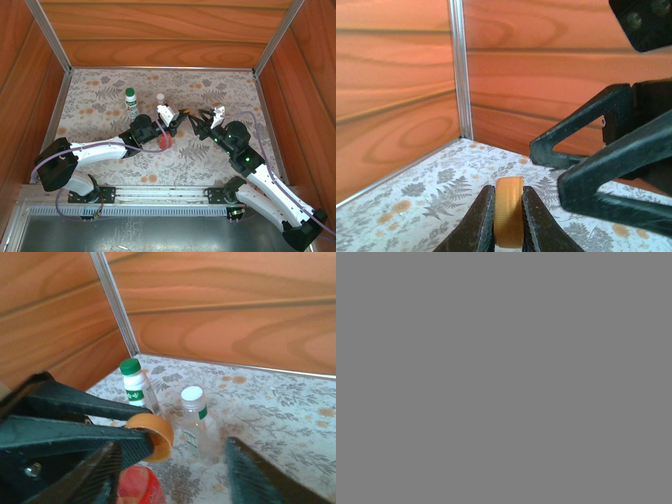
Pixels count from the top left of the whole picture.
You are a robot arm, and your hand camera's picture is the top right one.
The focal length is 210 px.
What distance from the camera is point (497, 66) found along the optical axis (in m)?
0.691

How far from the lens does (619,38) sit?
47.8 centimetres

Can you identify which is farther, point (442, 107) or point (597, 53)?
point (442, 107)

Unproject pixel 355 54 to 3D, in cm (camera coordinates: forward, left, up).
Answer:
(49.0, 36.1, 17.2)

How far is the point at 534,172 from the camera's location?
1.937 feet

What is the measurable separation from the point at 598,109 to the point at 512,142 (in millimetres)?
631

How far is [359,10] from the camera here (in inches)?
18.90

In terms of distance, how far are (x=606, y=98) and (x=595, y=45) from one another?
0.449 m

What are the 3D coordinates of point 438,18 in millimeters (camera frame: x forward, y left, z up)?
(660, 215, 347)

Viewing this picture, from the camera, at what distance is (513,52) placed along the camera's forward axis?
642mm

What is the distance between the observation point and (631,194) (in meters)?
0.499

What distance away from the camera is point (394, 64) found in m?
0.575

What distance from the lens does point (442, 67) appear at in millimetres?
717

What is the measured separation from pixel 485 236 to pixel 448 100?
2.454 feet

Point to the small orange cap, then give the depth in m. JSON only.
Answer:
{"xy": [508, 220], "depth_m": 0.078}

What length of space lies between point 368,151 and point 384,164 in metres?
0.066

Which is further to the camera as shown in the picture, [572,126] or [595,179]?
[572,126]

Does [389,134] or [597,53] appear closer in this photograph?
[597,53]
